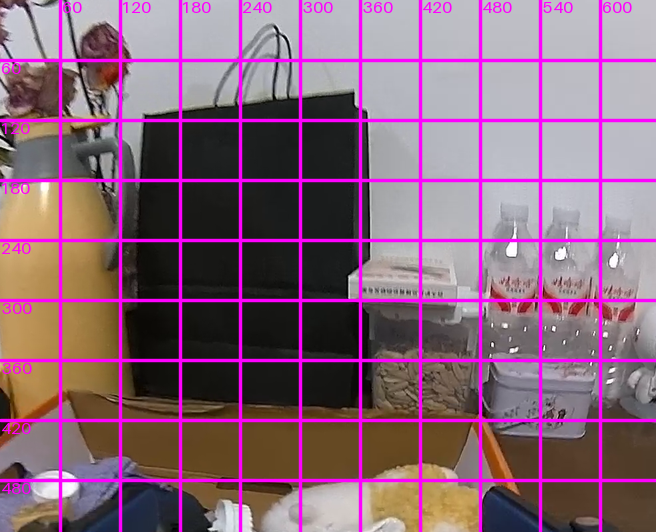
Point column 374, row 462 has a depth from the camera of 33 cm.
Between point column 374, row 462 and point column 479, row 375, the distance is 23 cm.
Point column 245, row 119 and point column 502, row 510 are 47 cm apart.
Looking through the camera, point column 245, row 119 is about 51 cm away.
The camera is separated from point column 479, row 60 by 55 cm.
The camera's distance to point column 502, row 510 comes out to 11 cm.
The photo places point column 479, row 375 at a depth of 52 cm.
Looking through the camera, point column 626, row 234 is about 50 cm away.
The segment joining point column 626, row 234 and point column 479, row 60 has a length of 26 cm.
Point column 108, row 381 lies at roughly 45 cm from the camera.
